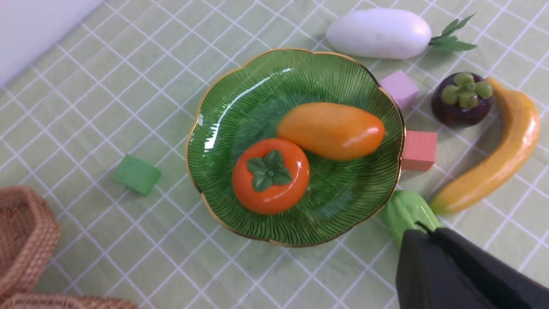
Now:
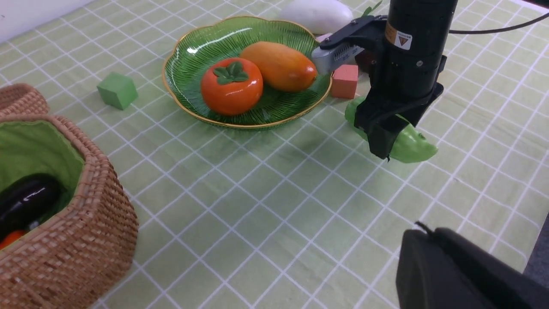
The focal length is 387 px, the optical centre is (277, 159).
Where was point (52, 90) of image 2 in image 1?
[64, 166]
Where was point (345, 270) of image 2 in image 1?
out of view
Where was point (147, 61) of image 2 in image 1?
[167, 115]
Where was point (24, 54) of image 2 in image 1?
[26, 110]
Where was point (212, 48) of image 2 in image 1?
[242, 103]
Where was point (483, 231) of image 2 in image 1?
out of view
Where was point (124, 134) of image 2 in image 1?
[151, 233]
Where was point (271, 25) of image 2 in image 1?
[318, 63]
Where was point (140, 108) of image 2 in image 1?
[166, 193]
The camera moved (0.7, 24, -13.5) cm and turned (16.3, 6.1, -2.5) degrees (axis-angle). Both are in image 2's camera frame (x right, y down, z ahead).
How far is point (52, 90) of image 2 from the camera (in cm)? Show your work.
In image 1: (64, 166)
Lens distortion: small
Corrected for the turn = (64, 166) rotated by (-16.3, -6.1, 2.5) degrees = (-8, 273)
Parallax in y = 273 - 90 = 183 px
Pixels from centre = 273 - 159 = 114 px
Depth = (focal length * move down - pixels from centre * move ahead) / parallax = (387 * 24 - 114 * (-13.5)) / 183 = (9288 - (-1539)) / 183 = 10827 / 183 = 59.2 cm
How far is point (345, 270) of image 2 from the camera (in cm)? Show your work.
In image 1: out of view, so can't triangulate
Depth by eye: about 42.2 cm
